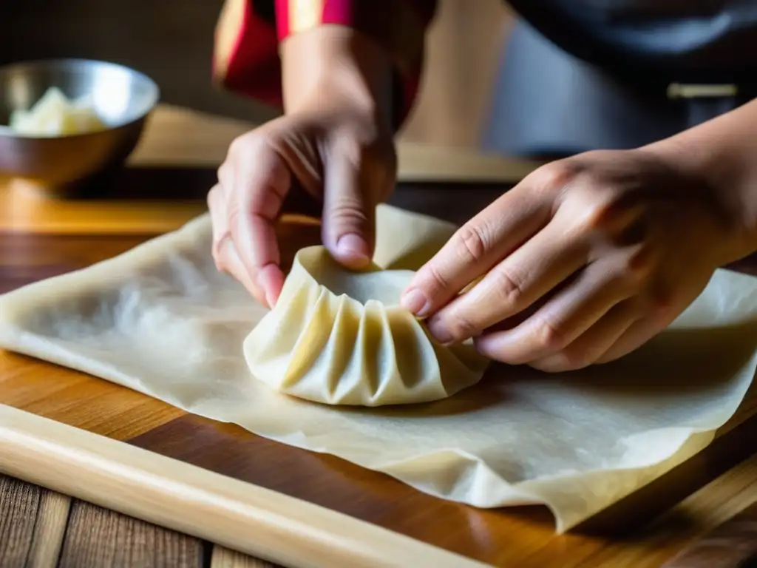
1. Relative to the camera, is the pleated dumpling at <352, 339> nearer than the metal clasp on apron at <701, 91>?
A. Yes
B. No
A.
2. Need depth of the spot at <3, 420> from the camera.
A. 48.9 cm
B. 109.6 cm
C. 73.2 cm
C.
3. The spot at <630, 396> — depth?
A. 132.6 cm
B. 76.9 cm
B.
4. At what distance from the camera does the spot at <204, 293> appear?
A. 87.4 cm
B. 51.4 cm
A.
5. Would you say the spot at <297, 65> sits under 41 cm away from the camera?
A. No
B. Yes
A.
